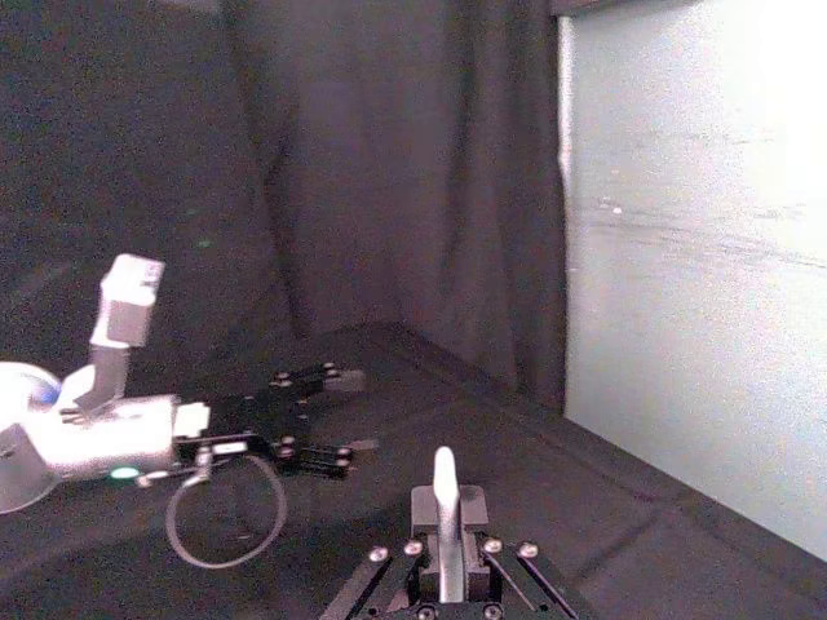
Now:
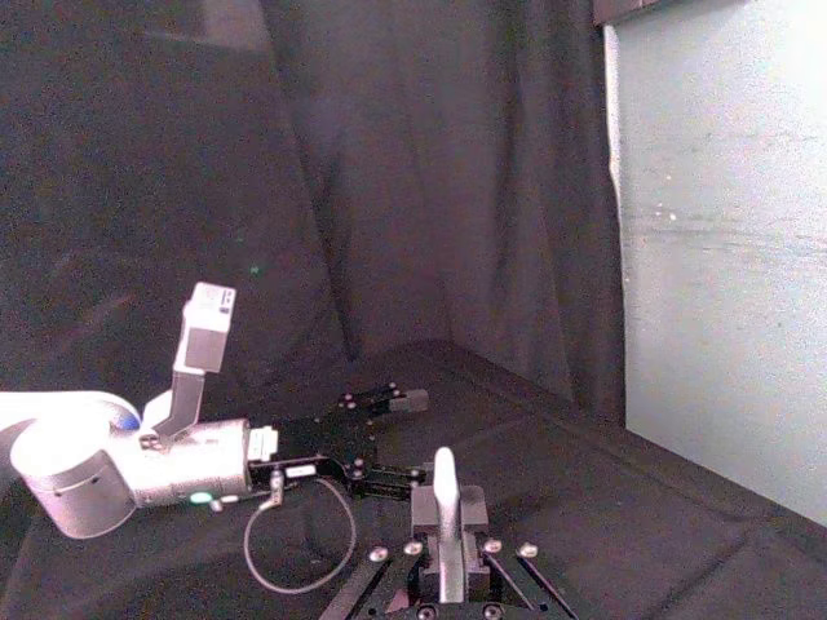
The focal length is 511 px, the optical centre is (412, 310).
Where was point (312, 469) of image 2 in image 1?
[241, 446]
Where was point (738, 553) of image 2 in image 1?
[648, 530]
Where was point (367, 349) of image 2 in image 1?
[315, 329]
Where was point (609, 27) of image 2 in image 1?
[566, 19]
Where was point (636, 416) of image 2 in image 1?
[575, 404]
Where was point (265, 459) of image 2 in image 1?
[193, 435]
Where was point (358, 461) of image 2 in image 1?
[288, 439]
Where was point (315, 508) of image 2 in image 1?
[250, 485]
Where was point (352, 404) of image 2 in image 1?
[286, 383]
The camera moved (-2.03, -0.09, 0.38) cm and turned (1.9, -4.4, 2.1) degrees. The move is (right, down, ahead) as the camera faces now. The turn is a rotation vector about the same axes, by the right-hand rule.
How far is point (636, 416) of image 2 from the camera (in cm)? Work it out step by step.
Same point in image 1: (575, 404)
Lens distortion: small
Corrected for the turn = (575, 404) rotated by (-1.9, 4.4, -2.1) degrees = (624, 418)
Parallax in x = 624 - 636 = -12 px
Pixels from centre = 624 - 412 = 212 px
Depth = (focal length * move right - pixels from centre * move ahead) / parallax = (511 * (-2.03) - 212 * 0.38) / (-12) = (-1037.33 - 80.56) / (-12) = -1117.89 / (-12) = 93.2 cm
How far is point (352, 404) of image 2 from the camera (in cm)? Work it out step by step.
Same point in image 1: (286, 383)
Lens distortion: small
Corrected for the turn = (286, 383) rotated by (-1.9, 4.4, -2.1) degrees = (329, 403)
Parallax in x = 329 - 352 = -23 px
Pixels from centre = 329 - 412 = -83 px
Depth = (focal length * move right - pixels from centre * move ahead) / parallax = (511 * (-2.03) - (-83) * 0.38) / (-23) = (-1037.33 - (-31.54)) / (-23) = -1005.79 / (-23) = 43.7 cm
